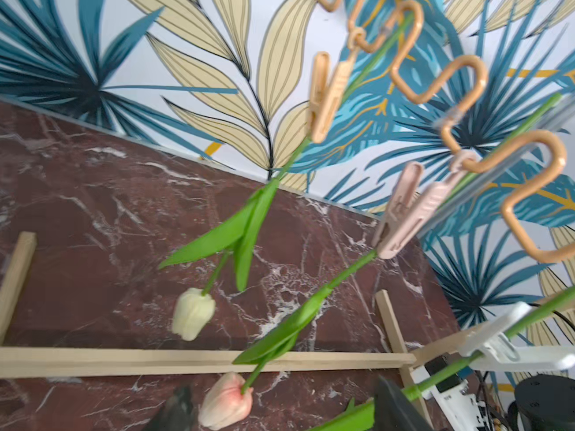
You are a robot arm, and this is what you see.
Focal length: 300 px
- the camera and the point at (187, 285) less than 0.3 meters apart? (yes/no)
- no
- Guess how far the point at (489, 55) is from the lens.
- 0.583 meters from the camera.
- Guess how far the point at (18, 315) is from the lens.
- I'd say 0.310 meters.
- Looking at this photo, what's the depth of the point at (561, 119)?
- The camera is 0.699 meters from the point at (561, 119).
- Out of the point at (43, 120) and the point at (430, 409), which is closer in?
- The point at (43, 120), by the look of it.
